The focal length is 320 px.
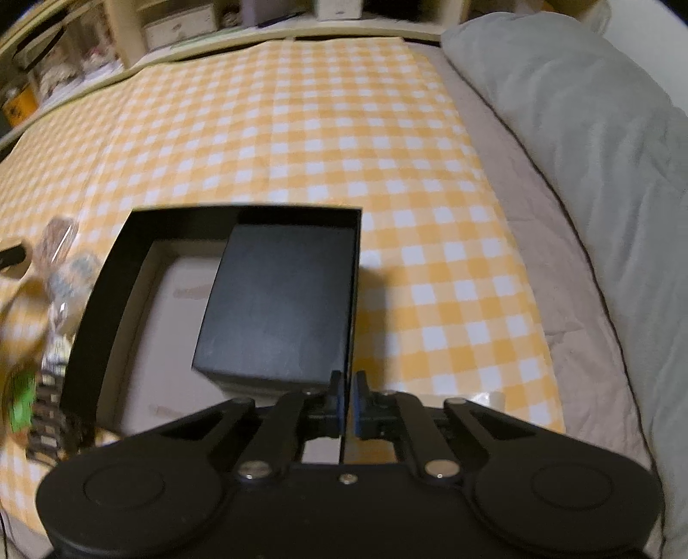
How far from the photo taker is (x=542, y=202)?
318mm

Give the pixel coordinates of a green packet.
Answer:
(19, 400)

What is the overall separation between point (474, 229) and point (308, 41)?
509mm

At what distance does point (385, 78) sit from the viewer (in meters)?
0.397

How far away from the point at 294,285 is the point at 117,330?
161 millimetres

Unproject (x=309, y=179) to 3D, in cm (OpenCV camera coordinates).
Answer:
(-4.1, -12.1, 30.7)

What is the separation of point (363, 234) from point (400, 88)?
0.275m

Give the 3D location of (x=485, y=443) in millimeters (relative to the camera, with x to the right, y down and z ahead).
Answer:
(32, 34, 65)

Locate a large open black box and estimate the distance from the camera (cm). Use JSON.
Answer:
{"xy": [105, 310], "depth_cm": 19.7}

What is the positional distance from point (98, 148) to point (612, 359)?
2.362 feet

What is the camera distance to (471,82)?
39.8 centimetres

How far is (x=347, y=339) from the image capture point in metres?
0.184

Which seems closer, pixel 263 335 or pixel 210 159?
pixel 263 335

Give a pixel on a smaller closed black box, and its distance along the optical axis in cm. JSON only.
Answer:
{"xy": [275, 310], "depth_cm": 19.4}

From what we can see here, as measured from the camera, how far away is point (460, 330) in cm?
24.3

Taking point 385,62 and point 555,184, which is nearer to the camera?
point 555,184

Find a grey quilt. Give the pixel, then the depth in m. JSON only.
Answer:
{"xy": [581, 129], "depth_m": 0.255}

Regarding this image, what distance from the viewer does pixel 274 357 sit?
18.1cm

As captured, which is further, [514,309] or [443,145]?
[443,145]

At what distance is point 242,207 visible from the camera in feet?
0.709

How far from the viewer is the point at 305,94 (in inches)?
14.62
